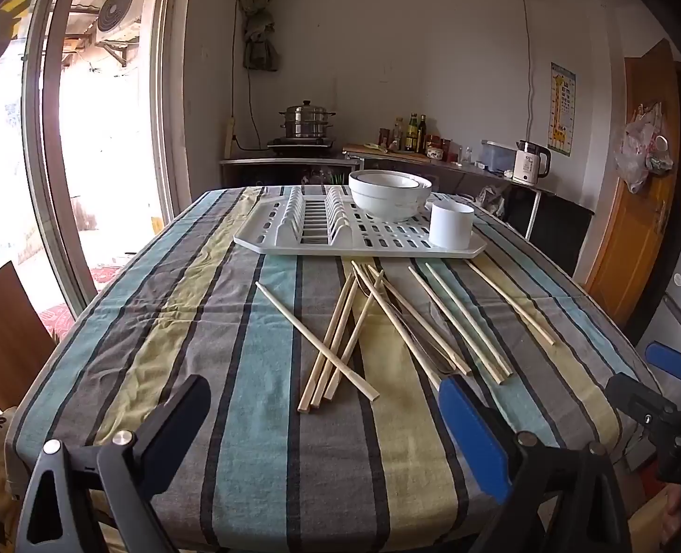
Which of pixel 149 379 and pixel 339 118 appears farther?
pixel 339 118

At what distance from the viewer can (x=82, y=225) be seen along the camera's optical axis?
7.257 feet

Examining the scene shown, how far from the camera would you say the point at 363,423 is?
0.179 meters

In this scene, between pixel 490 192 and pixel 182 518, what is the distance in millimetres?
1847

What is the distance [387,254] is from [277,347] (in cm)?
20.7

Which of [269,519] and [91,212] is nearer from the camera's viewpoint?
[269,519]

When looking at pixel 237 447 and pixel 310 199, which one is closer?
pixel 237 447

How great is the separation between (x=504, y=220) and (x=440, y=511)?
194.0cm

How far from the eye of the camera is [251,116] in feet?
5.189

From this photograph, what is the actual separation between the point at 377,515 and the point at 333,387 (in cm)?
10.1

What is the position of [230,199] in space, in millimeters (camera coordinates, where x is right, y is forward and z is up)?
(-260, 637, 188)

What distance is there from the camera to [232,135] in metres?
1.316

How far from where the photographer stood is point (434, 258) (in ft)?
1.340

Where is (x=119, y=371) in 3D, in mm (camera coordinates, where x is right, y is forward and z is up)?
(-192, 187, -81)

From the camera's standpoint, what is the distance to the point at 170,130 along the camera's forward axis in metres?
1.014

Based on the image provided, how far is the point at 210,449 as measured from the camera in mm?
147

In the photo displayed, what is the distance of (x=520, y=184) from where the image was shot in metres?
1.263

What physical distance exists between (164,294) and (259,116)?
5.762 ft

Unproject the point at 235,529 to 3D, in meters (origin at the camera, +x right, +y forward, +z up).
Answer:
(-0.056, 0.105, -0.139)

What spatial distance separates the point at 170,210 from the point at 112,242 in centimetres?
142.5

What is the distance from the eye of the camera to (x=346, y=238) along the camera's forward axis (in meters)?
0.397

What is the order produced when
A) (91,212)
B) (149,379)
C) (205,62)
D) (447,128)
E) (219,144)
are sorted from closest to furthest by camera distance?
(149,379), (205,62), (219,144), (447,128), (91,212)

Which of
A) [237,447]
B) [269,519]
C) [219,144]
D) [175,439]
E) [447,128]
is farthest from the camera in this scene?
[447,128]
